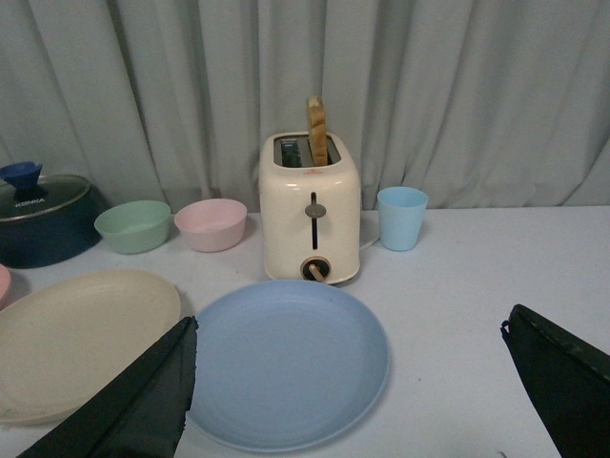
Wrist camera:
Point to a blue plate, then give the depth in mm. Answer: 287,366, 403 mm
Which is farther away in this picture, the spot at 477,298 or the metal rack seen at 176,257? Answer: no metal rack in this image
